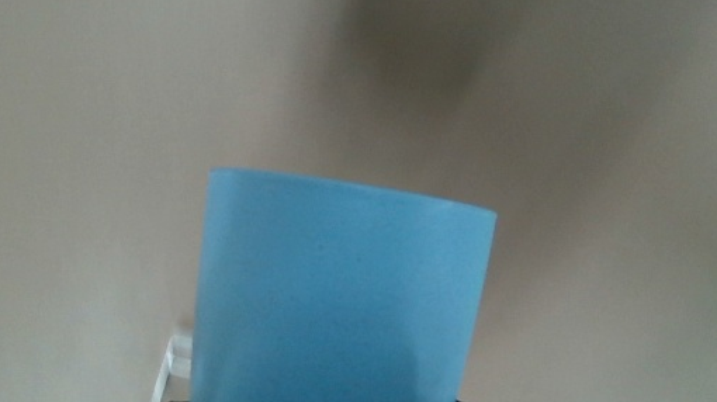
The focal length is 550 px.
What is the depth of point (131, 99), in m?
0.352
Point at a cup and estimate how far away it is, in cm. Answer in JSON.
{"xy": [340, 288], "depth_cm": 11.3}
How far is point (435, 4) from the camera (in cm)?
33.4
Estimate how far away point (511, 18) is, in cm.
34.3
